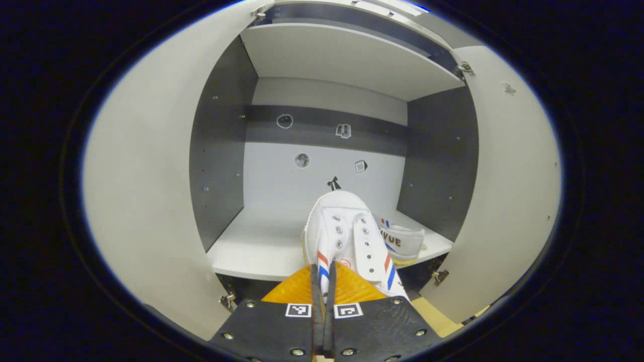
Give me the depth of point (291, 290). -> That's 8.0 centimetres.
